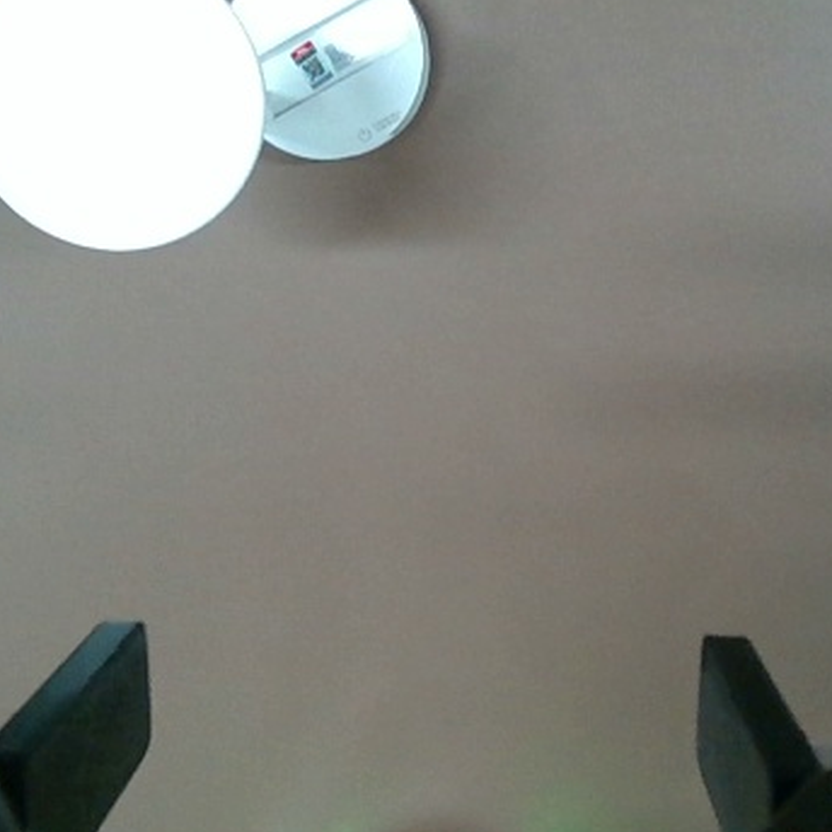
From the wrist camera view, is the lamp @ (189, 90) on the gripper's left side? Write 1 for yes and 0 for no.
1
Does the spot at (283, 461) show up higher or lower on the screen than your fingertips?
higher
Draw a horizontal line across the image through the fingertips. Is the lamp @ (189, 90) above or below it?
above
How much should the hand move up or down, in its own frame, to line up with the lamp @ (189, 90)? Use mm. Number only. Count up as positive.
138
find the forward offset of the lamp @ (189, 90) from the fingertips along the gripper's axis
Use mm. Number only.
209
